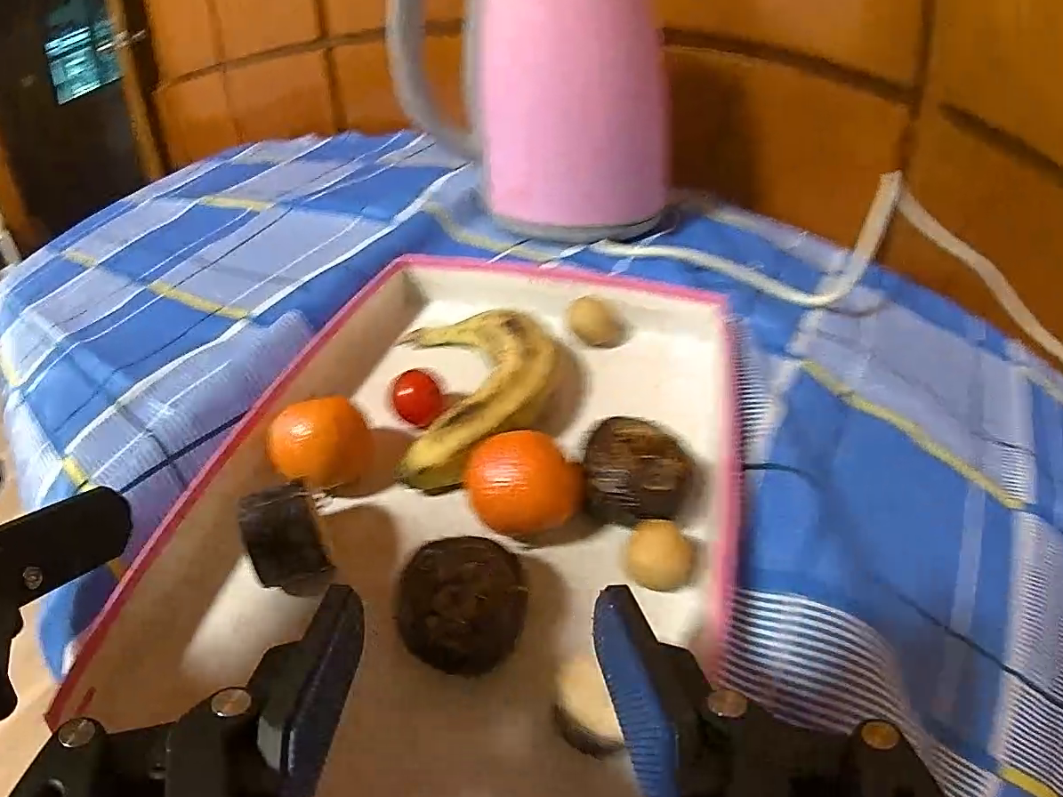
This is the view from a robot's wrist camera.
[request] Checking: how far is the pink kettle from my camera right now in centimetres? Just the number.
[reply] 28.8
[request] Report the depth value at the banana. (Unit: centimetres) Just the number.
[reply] 23.4
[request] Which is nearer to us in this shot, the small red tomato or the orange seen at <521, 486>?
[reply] orange
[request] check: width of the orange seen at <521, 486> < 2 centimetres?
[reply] no
